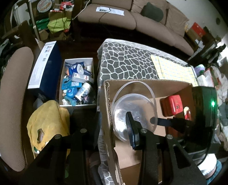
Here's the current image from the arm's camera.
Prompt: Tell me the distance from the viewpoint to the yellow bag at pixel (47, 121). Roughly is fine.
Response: 32 cm

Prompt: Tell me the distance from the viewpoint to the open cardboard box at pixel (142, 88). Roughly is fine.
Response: 21 cm

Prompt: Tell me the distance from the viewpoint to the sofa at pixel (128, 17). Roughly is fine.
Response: 68 cm

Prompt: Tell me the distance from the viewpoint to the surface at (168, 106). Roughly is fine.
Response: 29 cm

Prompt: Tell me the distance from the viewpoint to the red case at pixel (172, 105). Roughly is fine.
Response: 27 cm

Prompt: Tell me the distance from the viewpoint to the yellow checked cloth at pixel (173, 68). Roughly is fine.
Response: 47 cm

